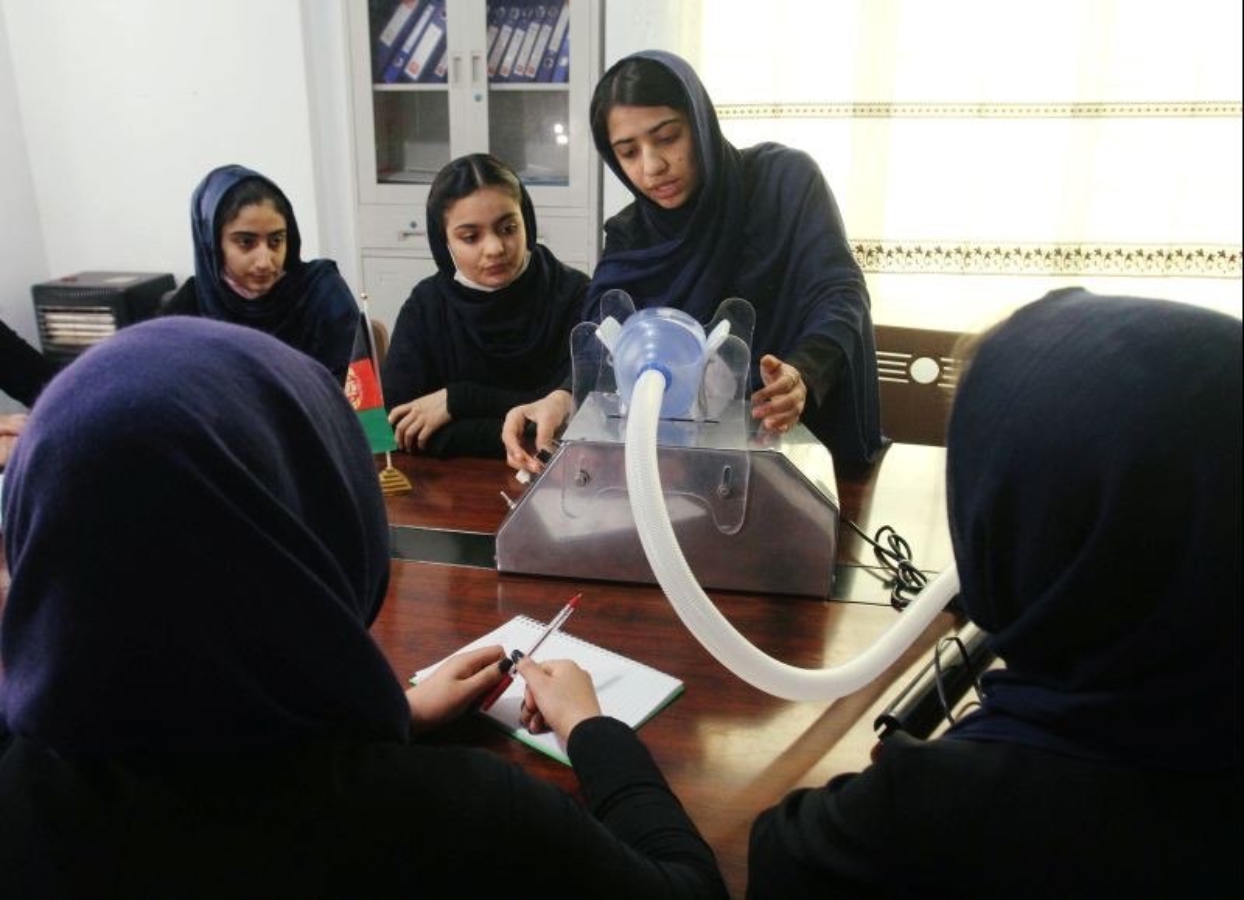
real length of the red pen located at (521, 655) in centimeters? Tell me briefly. Roughly 13.4 cm.
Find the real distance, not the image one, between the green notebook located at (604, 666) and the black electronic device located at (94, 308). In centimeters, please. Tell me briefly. It comes to 219.9 cm.
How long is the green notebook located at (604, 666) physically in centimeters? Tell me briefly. About 23.3 cm.
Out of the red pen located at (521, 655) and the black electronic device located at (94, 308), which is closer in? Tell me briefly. The red pen is closer to the camera.
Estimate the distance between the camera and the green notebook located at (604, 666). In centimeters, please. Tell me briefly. Maybe 114.5 cm.
